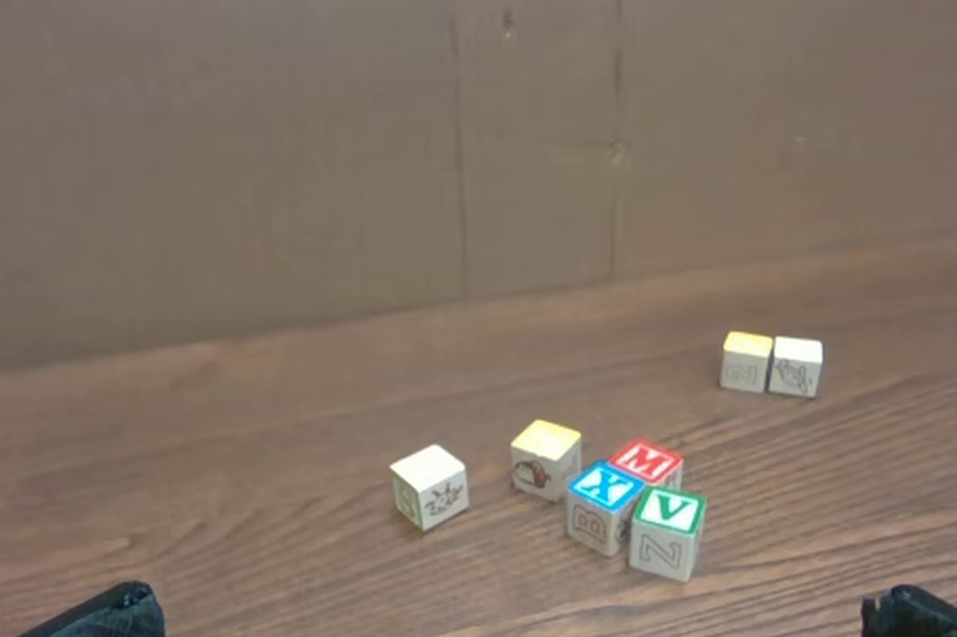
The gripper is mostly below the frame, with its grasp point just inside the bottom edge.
from the fingertips, is the whitish block near (430, 471) under 0.5 metres away
Answer: yes
Tell me whether the jaws would still fall short of the small red-framed wooden cube near (644, 461) once pushed 0.42 metres along their axis.
Answer: no
Left/right offset of the small red-framed wooden cube near (644, 461) with respect to the end effector, in m? Digits only. Positive means right.
Answer: 0.072
